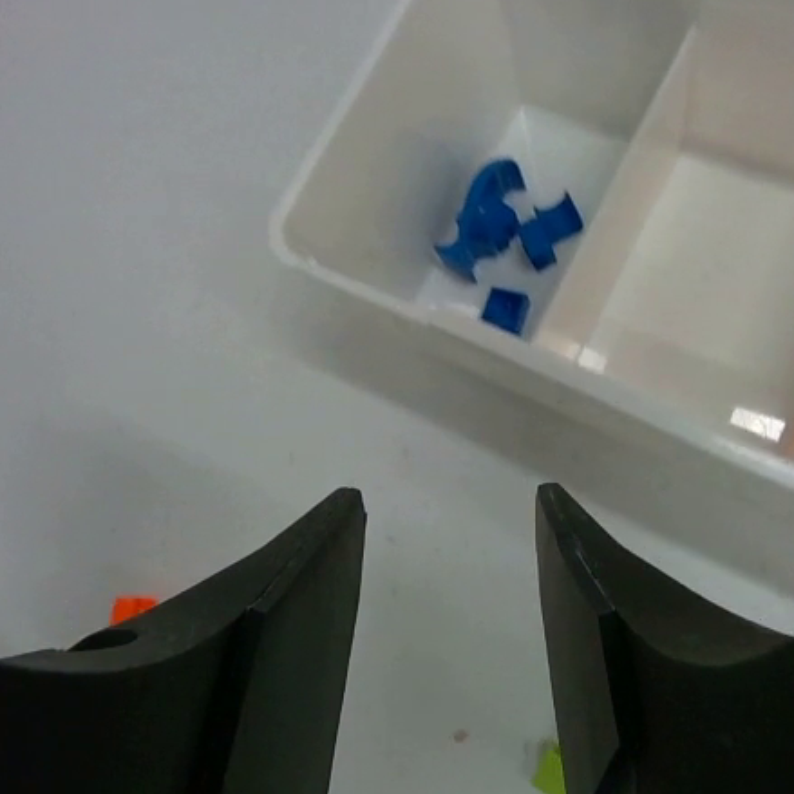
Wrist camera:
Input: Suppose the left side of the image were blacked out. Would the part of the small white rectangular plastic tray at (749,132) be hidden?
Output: no
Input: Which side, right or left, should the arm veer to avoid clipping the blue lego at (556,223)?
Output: left
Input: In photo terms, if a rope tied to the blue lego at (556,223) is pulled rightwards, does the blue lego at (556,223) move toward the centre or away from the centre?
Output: away from the centre
